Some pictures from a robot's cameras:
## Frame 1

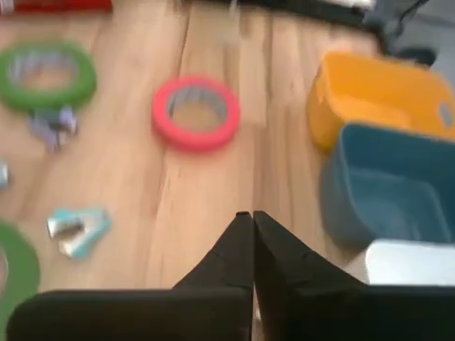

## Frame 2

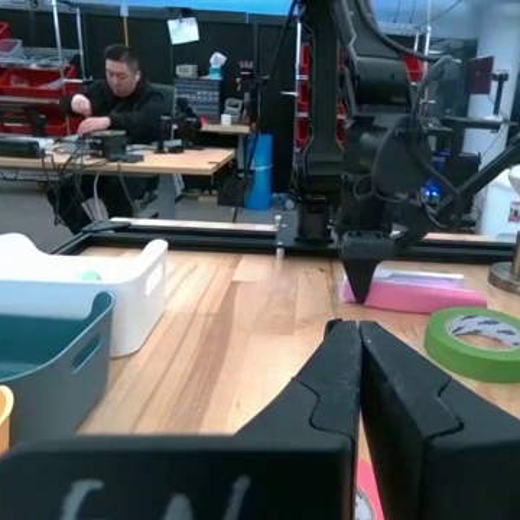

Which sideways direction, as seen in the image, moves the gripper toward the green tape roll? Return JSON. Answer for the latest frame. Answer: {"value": "right"}
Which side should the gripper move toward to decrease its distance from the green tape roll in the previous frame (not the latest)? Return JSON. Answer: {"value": "left"}
